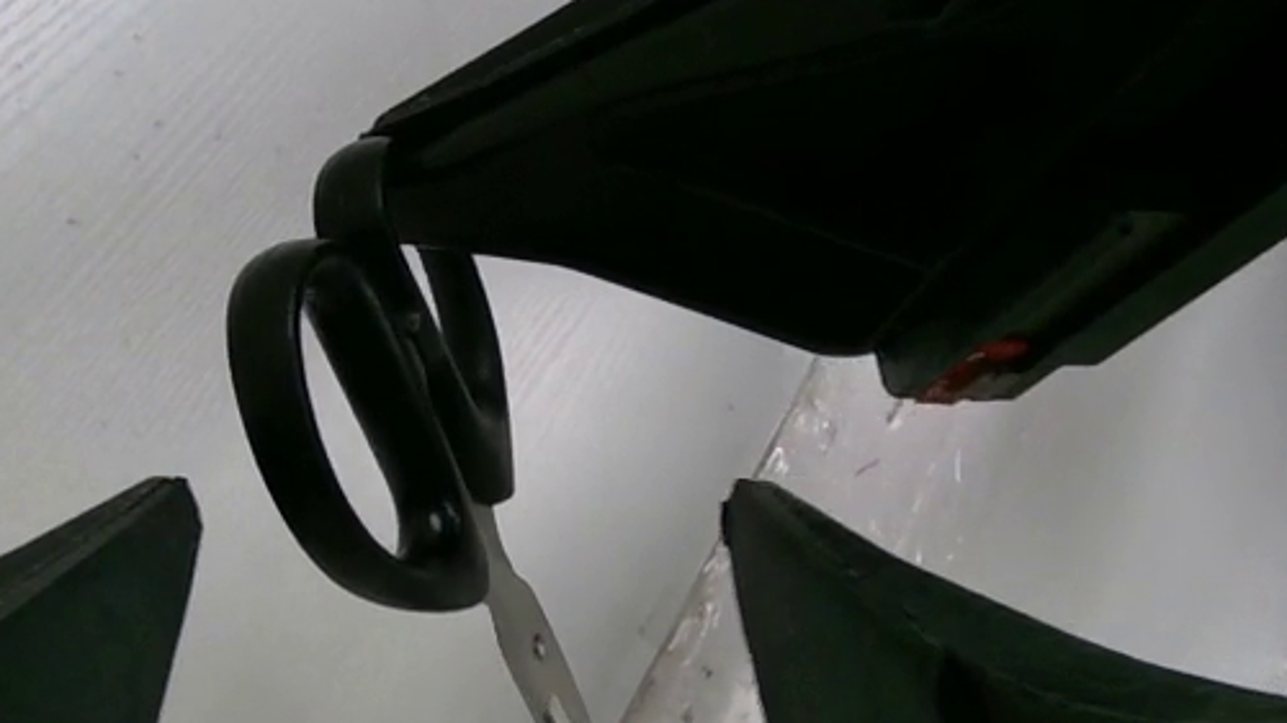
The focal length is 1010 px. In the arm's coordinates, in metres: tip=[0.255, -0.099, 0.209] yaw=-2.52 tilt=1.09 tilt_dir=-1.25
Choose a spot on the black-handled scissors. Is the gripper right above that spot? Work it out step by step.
Black-handled scissors: at (420, 376)
Going straight down, the gripper lands at: (459, 499)
Error right in the picture ≈ -0.012 m
Error up in the picture ≈ 0.016 m
Picture right, in the arm's axes = (cos(yaw), sin(yaw)) = (cos(-2.52), sin(-2.52)) = (-0.813, -0.582)
Picture up, in the arm's axes = (-sin(yaw), cos(yaw)) = (0.582, -0.813)
Move = error right * picture right + error up * picture up = -0.012 * (-0.813, -0.582) + 0.016 * (0.582, -0.813) = (0.019, -0.006) m
New position = tip + move = (0.255, -0.099) + (0.019, -0.006) = (0.274, -0.105) m
Length of the move = sqrt(0.019^2 + (-0.006)^2) = 0.01992 m
Lined up (within 0.02 m)? 0.01992 < 0.02, so yes
